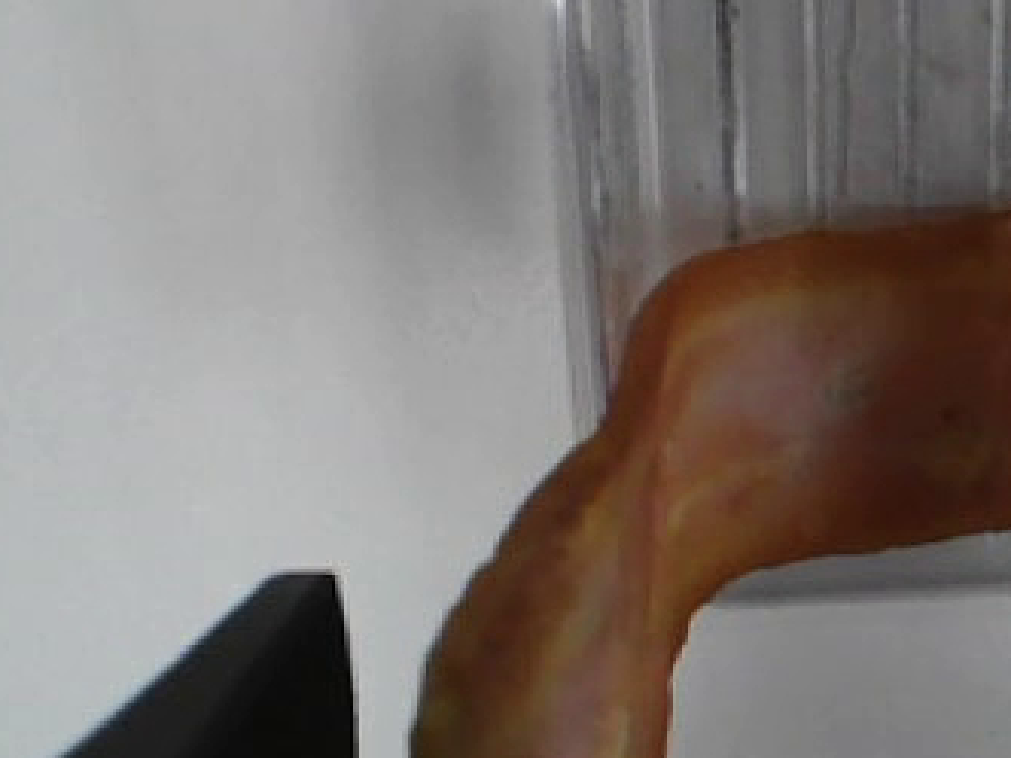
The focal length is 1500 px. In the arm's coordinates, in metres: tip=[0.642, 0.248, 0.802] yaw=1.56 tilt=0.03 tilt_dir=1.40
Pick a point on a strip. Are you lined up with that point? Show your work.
Strip: pixel (768, 449)
Going straight down, the gripper lands at: (672, 486)
Error right in the picture ≈ 0.013 m
Error up in the picture ≈ -0.013 m (measured parallel to the ground, though from here the point appears above the landing spot)
Picture right, in the arm's axes = (cos(yaw), sin(yaw)) = (cos(1.56), sin(1.56)) = (0.011, 1.000)
Picture up, in the arm's axes = (-sin(yaw), cos(yaw)) = (-1.000, 0.011)
Move = error right × picture right + error up × picture up = 0.013 × (0.011, 1.000) + (-0.013) × (-1.000, 0.011) = (0.013, 0.013) m
Goal = tip + move = (0.642, 0.248) + (0.013, 0.013) = (0.655, 0.261) m
Length of the move = √(0.013² + 0.013²) = 0.018 m
Lined up (within 0.02 m)? 0.018 < 0.02, so yes
